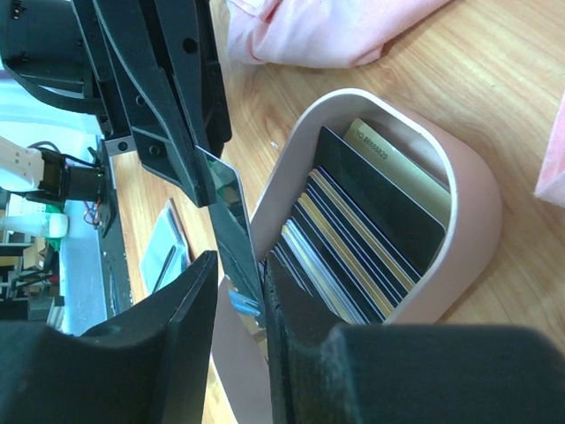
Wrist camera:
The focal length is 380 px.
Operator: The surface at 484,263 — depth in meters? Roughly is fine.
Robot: 0.15
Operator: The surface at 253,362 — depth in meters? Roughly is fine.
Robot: 0.25
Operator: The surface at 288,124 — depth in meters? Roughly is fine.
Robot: 0.27
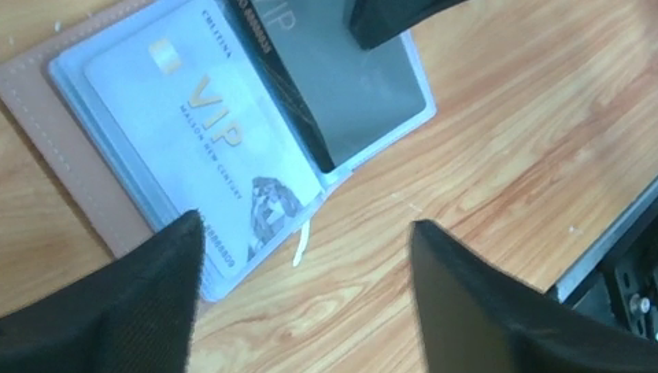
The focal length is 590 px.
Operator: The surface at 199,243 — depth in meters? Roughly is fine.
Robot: 0.14
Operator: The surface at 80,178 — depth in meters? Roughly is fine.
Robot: 0.19
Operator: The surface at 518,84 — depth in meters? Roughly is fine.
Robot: 0.34
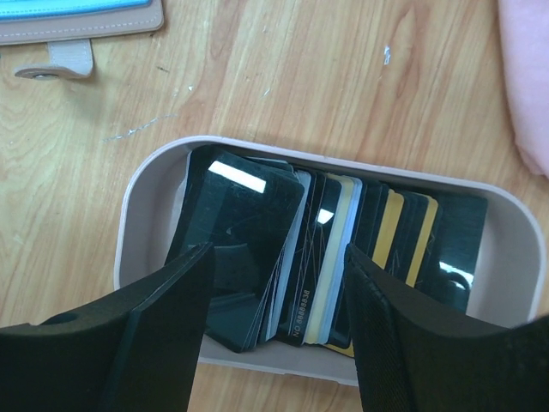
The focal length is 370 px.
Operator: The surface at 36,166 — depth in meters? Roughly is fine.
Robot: 0.20
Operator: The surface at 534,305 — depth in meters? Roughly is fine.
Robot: 0.16
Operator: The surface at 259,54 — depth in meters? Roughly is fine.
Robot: 0.19
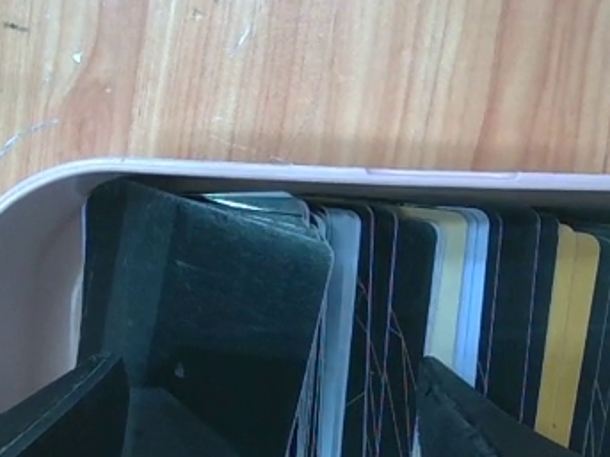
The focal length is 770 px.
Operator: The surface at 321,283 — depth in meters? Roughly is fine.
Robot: 0.14
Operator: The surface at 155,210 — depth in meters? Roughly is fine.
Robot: 0.15
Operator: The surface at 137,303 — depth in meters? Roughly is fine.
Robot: 0.15
